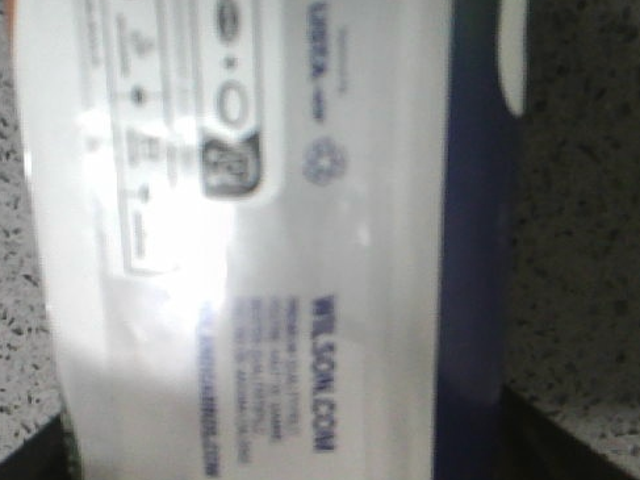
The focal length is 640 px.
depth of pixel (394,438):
8 centimeters
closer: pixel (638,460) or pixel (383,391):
pixel (383,391)
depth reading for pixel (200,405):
7 centimeters
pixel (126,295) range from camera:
7 centimeters
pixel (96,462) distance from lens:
8 centimeters
